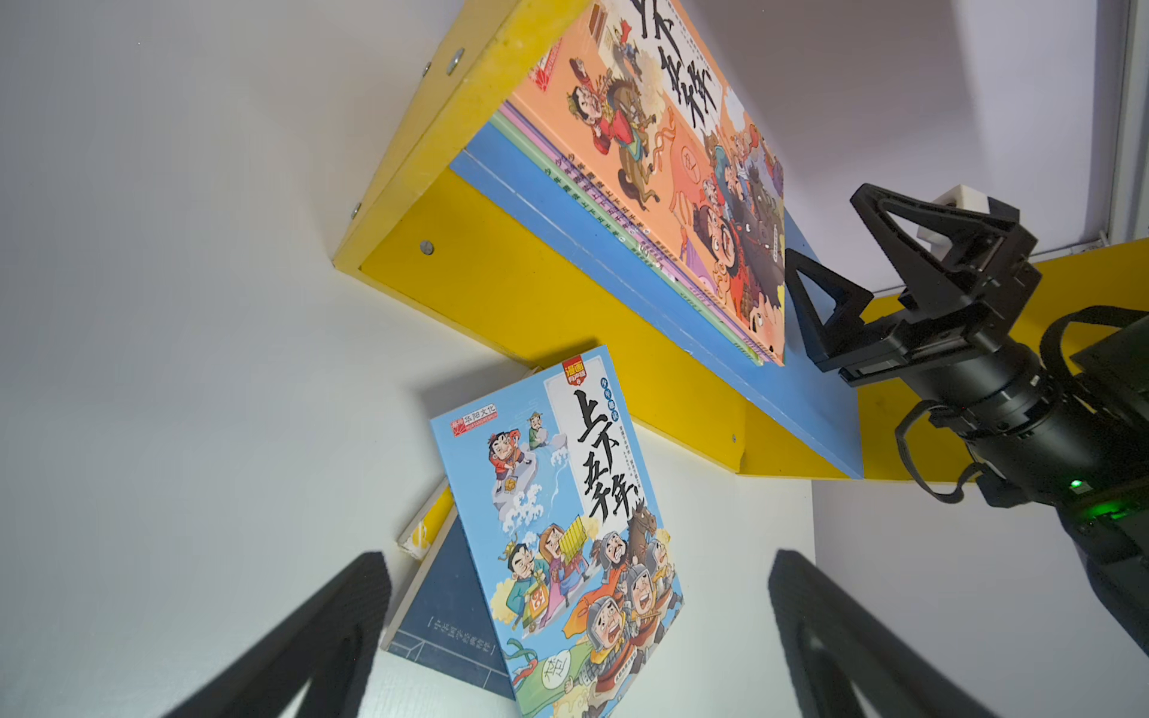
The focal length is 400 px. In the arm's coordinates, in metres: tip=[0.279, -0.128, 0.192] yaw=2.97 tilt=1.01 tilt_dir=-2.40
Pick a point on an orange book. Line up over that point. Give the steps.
Orange book: pixel (678, 155)
Spot straight below the gripper: (349, 510)
Offset right in the picture: about 0.091 m
Offset up in the picture: about 0.170 m
Picture right, in the arm's axes = (cos(yaw), sin(yaw)) = (cos(2.97), sin(2.97)) = (-0.985, 0.171)
Picture up, in the arm's axes = (-sin(yaw), cos(yaw)) = (-0.171, -0.985)
Move = offset right * picture right + offset up * picture up = 0.091 * (-0.985, 0.171) + 0.170 * (-0.171, -0.985) = (-0.119, -0.152) m
Goal = tip + move = (0.279, -0.128) + (-0.119, -0.152) = (0.160, -0.280) m
Length of the move = sqrt((-0.119)^2 + (-0.152)^2) = 0.193 m
Lined up to begin with (within 0.02 m)? 0.193 >= 0.02, so no
